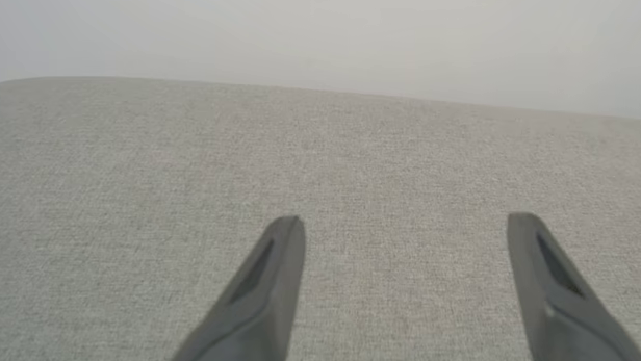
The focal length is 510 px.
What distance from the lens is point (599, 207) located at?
1.052ft

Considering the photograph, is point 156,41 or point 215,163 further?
point 156,41

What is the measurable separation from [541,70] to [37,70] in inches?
26.42

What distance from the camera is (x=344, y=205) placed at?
32.1 cm

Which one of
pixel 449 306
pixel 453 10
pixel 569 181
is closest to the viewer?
pixel 449 306

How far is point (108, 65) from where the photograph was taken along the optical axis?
0.71 m

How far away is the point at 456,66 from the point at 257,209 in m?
0.46

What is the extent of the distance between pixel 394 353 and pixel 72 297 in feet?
0.52

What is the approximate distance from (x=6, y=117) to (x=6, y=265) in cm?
19.8

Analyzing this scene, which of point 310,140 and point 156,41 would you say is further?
point 156,41

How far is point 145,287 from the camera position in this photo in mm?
270

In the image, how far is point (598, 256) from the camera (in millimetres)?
281

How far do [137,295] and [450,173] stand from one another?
8.22 inches

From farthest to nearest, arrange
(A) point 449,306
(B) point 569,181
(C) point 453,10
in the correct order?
(C) point 453,10
(B) point 569,181
(A) point 449,306

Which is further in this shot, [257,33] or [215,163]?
[257,33]

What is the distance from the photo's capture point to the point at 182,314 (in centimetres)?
25.5

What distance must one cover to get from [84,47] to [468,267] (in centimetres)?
61.5

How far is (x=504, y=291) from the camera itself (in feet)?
0.85

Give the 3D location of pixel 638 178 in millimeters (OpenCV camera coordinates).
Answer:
(244, -2, 356)

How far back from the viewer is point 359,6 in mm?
653

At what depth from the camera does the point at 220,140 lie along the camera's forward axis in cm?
39.1

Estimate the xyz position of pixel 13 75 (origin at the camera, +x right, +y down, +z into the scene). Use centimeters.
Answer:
(-39.3, -13.6, 73.1)

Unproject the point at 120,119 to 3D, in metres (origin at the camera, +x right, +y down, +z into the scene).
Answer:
(-0.151, -0.047, 0.425)
